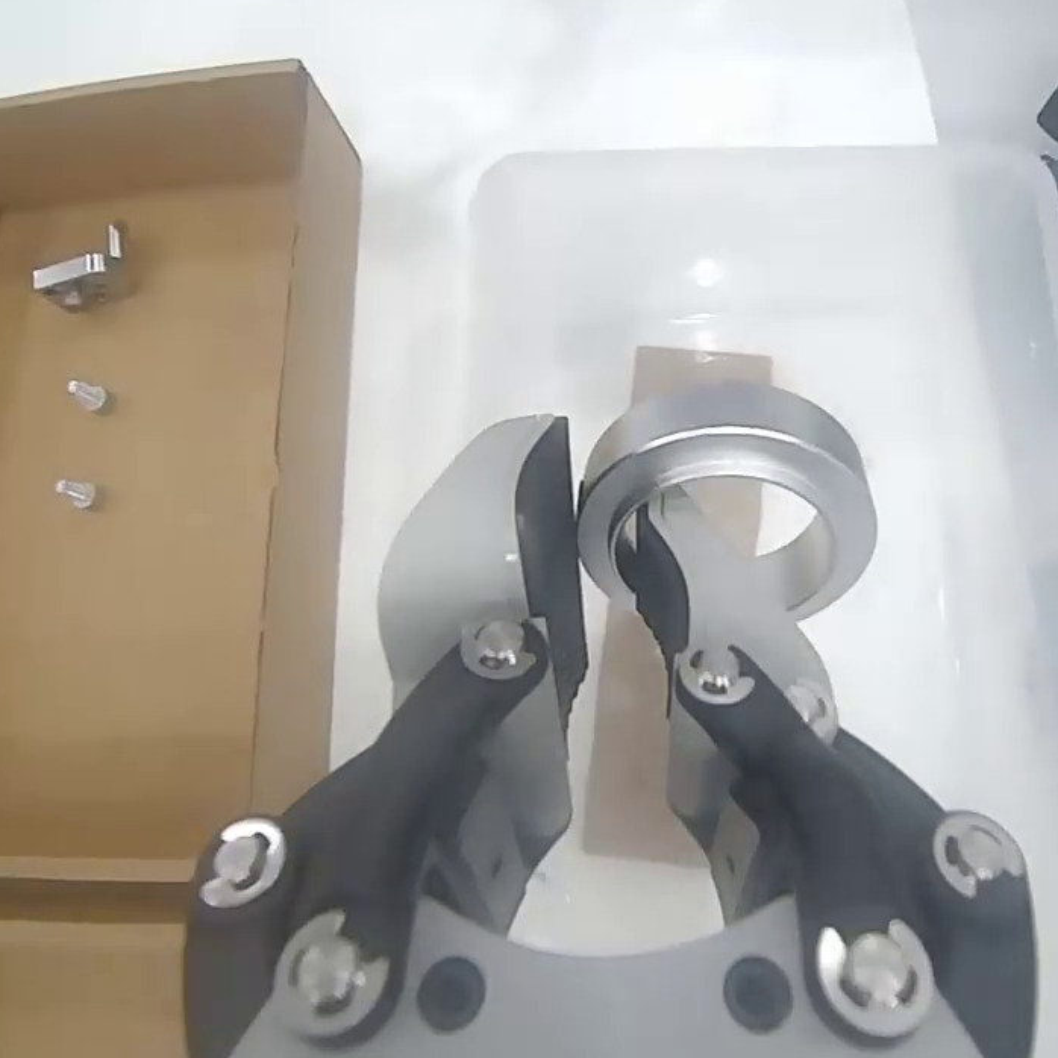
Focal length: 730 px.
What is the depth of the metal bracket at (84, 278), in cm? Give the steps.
Actual size ≈ 4.3 cm
Opposite edges: (49, 300), (125, 253)
Size in pixels = sqrt((125 - 49)^2 + (300 - 253)^2) = 89 px
Distance = focal length * actual size / size in pixels = 730 * 4.3 / 89 = 35.3 cm
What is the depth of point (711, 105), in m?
0.36
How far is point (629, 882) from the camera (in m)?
0.28
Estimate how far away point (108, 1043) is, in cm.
27.3
